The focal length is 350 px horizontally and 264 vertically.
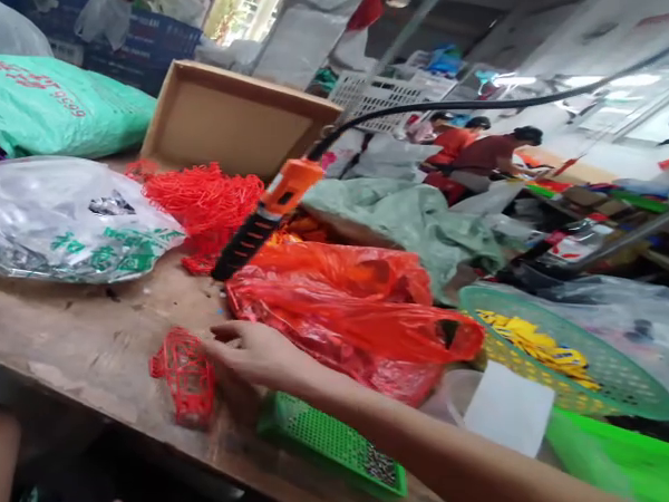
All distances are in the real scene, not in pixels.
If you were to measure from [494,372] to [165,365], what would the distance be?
1.368 ft

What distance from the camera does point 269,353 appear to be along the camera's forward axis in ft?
1.145

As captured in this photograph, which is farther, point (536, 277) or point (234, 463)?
point (536, 277)

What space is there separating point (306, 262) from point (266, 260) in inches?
2.30

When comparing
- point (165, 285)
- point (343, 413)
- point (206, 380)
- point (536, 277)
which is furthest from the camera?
point (536, 277)

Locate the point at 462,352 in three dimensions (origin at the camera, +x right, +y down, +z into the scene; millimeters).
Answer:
(123, 145, 499)

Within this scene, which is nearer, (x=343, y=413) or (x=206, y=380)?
(x=343, y=413)

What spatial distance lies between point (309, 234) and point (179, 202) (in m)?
0.358

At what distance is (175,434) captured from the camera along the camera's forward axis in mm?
325

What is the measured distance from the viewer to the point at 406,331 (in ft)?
1.891

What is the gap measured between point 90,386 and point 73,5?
2.889 meters

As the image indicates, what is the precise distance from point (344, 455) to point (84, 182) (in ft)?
1.648

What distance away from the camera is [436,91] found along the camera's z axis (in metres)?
5.499

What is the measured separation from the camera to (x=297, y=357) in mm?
348

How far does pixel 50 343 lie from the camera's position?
12.16 inches

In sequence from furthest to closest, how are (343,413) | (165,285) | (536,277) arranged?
(536,277), (165,285), (343,413)

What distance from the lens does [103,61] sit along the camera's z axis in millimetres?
1910

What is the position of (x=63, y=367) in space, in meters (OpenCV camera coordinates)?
(-0.259, 0.166, 0.299)

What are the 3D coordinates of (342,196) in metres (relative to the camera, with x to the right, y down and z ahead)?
(0.016, -0.143, 0.777)

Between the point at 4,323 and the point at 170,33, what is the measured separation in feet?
8.861

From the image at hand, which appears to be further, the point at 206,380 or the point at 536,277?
the point at 536,277

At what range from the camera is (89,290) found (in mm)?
401

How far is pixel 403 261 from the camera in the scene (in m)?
0.600
